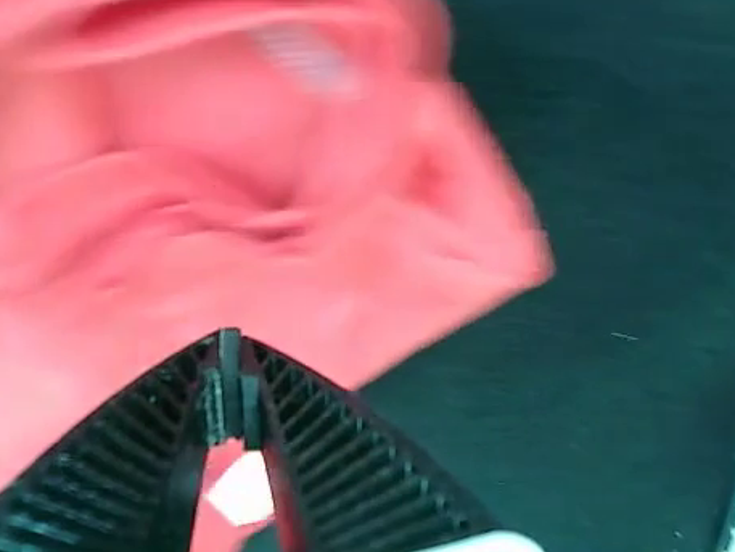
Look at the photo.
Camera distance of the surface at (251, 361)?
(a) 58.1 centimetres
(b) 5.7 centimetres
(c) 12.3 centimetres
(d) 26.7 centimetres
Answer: c
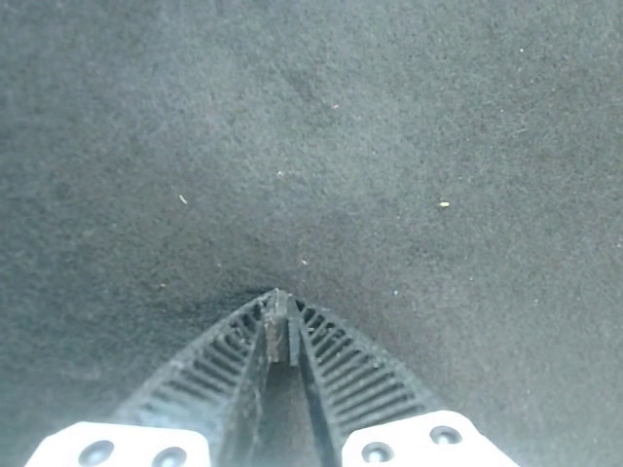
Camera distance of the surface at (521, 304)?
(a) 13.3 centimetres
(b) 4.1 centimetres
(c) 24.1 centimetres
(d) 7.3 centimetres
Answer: a
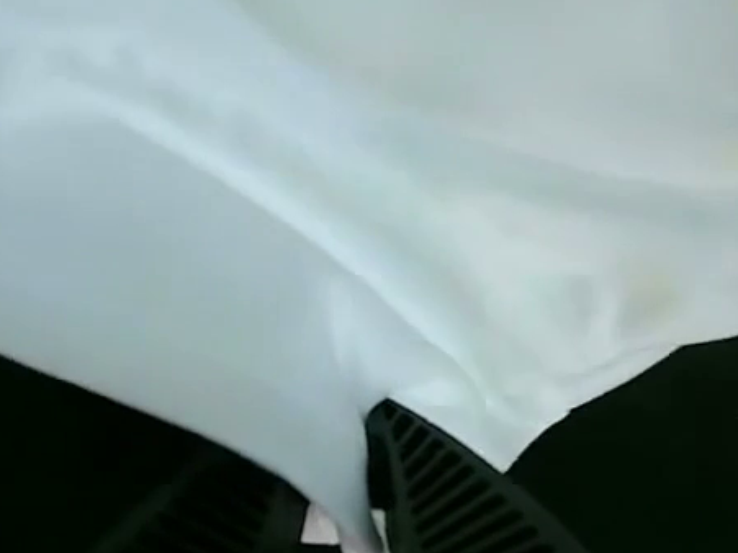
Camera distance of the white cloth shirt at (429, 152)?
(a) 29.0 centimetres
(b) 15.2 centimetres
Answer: b
